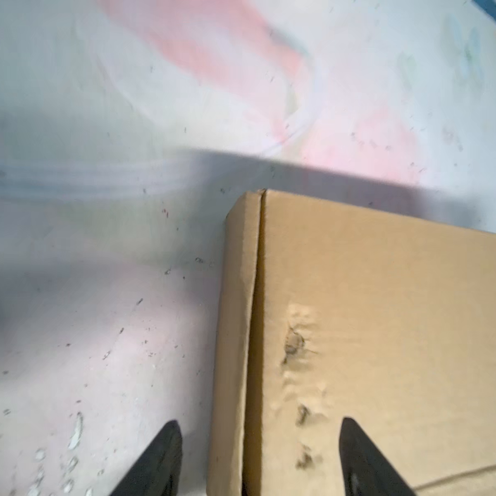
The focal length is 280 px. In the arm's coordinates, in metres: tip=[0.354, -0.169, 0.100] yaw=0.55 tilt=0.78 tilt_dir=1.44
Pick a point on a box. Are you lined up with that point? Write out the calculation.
Box: pixel (382, 314)
Spot straight below the gripper: (177, 375)
Error right in the image ≈ 0.108 m
Error up in the image ≈ 0.034 m
Image right, in the arm's axes = (cos(yaw), sin(yaw)) = (cos(0.55), sin(0.55)) = (0.853, 0.523)
Image up, in the arm's axes = (-sin(yaw), cos(yaw)) = (-0.523, 0.853)
Move = error right * image right + error up * image up = 0.108 * (0.853, 0.523) + 0.034 * (-0.523, 0.853) = (0.074, 0.085) m
Target = tip + move = (0.354, -0.169) + (0.074, 0.085) = (0.428, -0.084) m
Length of the move = sqrt(0.074^2 + 0.085^2) = 0.113 m
Lined up (within 0.02 m)? 0.113 >= 0.02, so no
